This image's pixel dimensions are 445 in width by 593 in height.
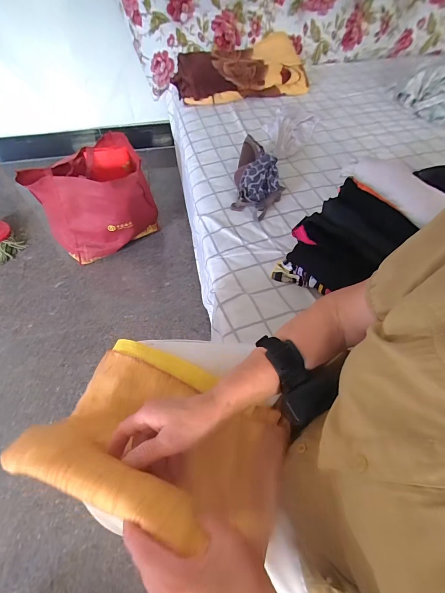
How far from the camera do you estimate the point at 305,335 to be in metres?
0.346

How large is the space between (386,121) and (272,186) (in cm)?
69.4

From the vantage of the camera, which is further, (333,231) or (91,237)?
(91,237)

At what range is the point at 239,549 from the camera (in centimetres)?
23.1

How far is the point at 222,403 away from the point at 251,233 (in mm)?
482

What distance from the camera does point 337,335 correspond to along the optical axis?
1.153ft

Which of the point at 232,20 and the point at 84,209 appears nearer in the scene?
the point at 84,209

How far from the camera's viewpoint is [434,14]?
1.397m

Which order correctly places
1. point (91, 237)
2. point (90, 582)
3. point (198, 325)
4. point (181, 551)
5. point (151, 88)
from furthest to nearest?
point (151, 88)
point (91, 237)
point (198, 325)
point (90, 582)
point (181, 551)

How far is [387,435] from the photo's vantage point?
7.86 inches

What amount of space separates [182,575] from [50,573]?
0.697 meters

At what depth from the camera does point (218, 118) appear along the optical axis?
1.054 meters

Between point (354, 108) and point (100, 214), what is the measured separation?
1.045 meters

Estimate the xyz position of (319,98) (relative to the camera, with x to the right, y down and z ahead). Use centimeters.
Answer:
(38.6, -78.6, 118.0)

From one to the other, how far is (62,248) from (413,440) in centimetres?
135.5

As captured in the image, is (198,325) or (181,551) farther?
(198,325)

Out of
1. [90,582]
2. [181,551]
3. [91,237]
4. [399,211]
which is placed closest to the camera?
[181,551]

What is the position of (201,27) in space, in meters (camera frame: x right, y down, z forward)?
(-0.088, -1.100, 1.224)

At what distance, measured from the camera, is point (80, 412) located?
378 millimetres

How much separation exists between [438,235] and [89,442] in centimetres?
39.6

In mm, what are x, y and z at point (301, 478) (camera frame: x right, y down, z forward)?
(87, 202, 313)

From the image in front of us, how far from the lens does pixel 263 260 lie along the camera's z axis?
0.659 metres

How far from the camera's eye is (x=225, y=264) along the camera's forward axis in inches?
25.83
